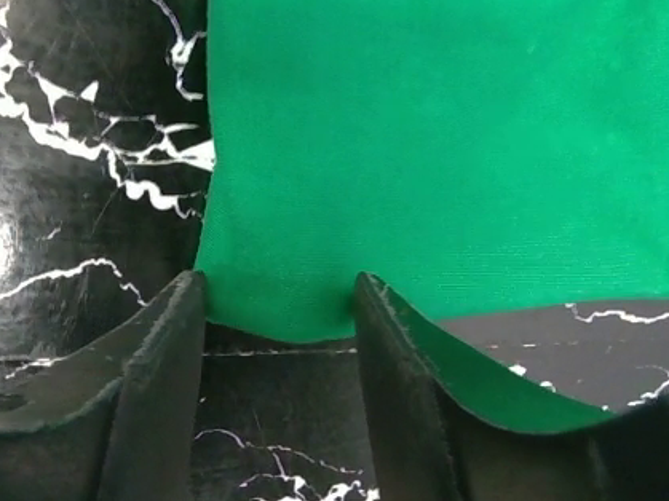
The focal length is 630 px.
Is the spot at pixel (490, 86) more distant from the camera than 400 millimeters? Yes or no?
No
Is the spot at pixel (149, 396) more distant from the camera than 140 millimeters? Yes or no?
No
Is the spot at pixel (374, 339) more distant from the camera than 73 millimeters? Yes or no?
Yes
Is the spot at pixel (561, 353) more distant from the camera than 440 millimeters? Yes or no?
No
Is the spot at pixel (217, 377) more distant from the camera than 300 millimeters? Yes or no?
No
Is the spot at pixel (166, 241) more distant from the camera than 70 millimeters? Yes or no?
Yes
